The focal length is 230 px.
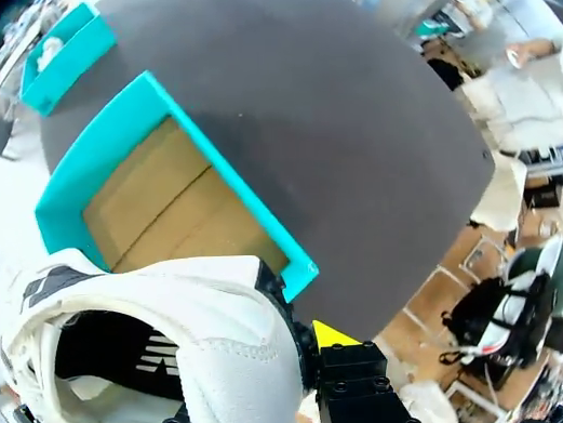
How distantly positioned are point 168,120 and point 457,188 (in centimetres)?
65.3

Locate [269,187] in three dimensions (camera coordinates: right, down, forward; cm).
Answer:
(-2.0, -4.1, 38.9)

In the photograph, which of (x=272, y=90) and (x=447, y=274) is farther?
(x=447, y=274)

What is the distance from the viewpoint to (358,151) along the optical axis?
411 mm

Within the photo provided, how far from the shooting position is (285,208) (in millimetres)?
388

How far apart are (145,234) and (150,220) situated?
0.089ft

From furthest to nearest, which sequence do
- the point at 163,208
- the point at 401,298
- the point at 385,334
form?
the point at 385,334 > the point at 401,298 > the point at 163,208

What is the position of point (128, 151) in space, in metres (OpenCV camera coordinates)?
(-0.295, -0.122, 0.359)

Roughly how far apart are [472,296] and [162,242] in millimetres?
1248

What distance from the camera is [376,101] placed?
42.9 cm

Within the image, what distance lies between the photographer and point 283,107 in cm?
40.6

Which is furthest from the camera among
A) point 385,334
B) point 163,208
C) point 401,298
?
point 385,334

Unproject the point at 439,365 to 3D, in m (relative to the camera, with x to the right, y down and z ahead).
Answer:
(1.224, 1.160, 1.151)

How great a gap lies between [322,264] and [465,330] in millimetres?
887

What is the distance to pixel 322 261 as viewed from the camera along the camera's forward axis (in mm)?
385

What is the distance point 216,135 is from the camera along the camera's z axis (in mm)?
389

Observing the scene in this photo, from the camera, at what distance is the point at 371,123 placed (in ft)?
1.381

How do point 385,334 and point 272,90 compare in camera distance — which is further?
point 385,334

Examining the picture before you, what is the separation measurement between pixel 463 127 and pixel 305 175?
1.629 feet

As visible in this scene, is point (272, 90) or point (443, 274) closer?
point (272, 90)

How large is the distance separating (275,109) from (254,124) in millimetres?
50

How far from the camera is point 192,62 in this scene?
400mm

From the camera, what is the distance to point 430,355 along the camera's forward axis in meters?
1.151
